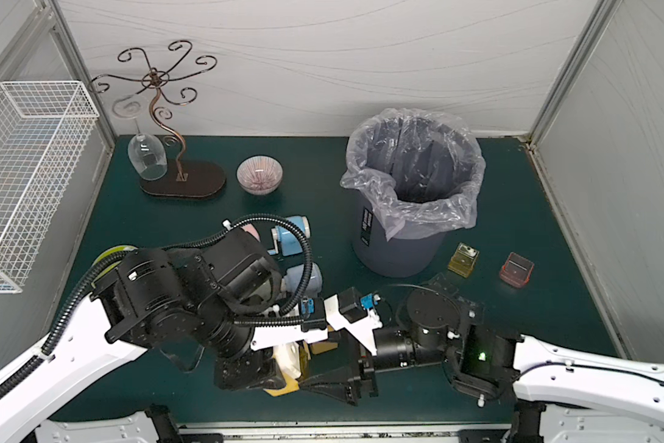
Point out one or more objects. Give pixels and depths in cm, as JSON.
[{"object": "red transparent shavings tray", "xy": [516, 271], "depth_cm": 97.5}, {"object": "yellow transparent shavings tray", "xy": [463, 259], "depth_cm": 99.5}, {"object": "striped ceramic bowl", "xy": [259, 174], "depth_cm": 113.5}, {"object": "grey trash bin", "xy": [376, 256], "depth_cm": 98.0}, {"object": "dark oval glass rack", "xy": [204, 180], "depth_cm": 113.3}, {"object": "clear plastic bin liner", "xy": [416, 170], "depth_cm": 97.3}]
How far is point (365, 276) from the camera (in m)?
0.980
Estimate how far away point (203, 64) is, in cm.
90.9
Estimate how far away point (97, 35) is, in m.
1.009
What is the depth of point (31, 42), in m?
0.868
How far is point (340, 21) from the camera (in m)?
1.009
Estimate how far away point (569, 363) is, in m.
0.503
